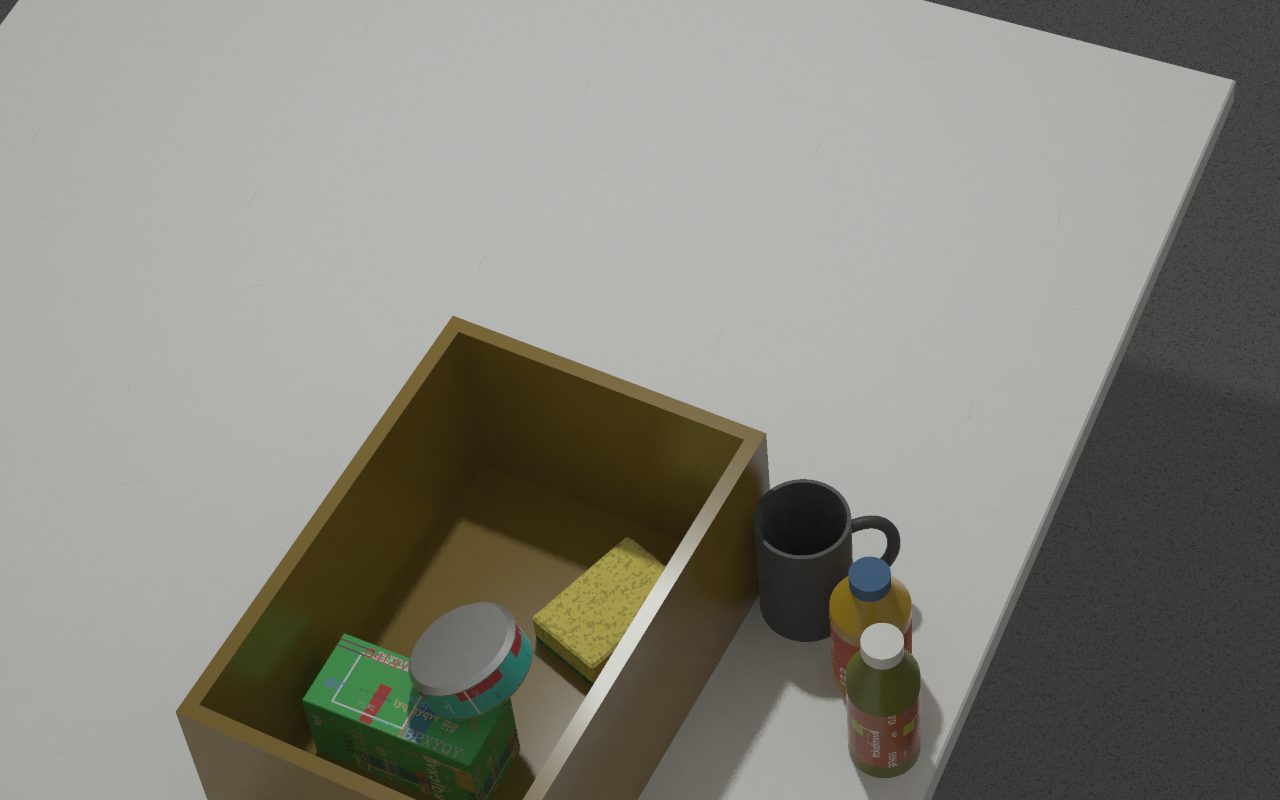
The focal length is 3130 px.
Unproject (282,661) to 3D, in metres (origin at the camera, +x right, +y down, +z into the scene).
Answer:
(-0.255, 0.186, 2.231)

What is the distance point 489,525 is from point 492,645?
0.773 feet

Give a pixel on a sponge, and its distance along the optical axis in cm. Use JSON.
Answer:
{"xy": [598, 609], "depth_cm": 232.0}

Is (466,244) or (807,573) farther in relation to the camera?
(466,244)

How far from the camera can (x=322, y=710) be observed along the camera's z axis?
2240mm

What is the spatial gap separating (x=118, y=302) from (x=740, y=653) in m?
0.624

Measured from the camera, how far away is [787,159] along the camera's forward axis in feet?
8.594

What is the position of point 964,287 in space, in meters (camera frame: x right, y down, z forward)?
(0.262, -0.091, 2.522)

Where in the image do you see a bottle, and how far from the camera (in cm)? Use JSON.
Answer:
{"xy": [883, 704], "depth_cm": 217.5}

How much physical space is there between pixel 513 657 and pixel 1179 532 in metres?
1.132

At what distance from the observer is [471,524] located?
2412 millimetres

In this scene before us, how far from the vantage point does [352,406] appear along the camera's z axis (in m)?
2.494

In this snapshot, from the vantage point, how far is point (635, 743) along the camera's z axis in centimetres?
220.8

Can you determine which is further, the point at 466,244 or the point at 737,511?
the point at 466,244

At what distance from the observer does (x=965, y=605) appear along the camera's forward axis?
2.338 m

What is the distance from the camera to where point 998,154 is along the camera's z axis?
2.606m

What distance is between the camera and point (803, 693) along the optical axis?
2.302 m

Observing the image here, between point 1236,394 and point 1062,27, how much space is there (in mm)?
550
